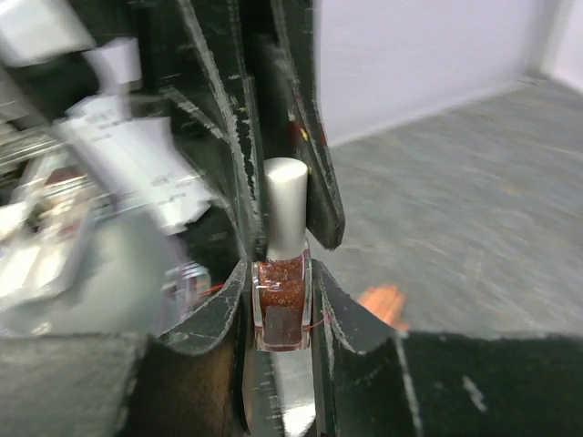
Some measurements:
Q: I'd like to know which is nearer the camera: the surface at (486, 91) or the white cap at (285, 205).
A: The white cap at (285, 205).
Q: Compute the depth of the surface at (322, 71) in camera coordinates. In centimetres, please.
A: Approximately 74.5 cm.
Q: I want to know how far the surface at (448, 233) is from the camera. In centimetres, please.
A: Approximately 55.7 cm.
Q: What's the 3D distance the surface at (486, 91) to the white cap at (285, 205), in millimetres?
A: Approximately 832 mm.
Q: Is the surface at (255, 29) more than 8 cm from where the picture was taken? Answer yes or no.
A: Yes.
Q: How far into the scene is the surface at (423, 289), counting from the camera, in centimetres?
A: Approximately 50.7 cm.
